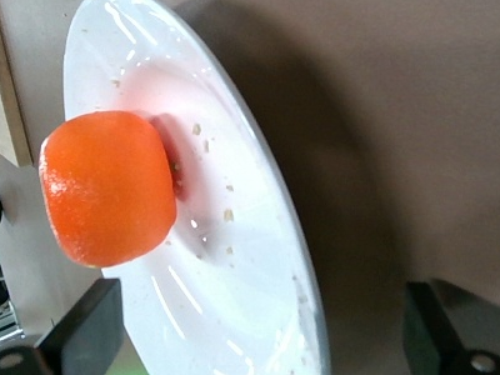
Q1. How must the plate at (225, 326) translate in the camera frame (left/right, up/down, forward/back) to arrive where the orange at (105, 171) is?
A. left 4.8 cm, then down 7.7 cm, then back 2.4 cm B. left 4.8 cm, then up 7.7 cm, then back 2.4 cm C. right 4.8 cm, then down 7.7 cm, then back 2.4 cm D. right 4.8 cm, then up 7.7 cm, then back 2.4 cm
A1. B

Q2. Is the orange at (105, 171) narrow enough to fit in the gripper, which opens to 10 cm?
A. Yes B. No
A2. A

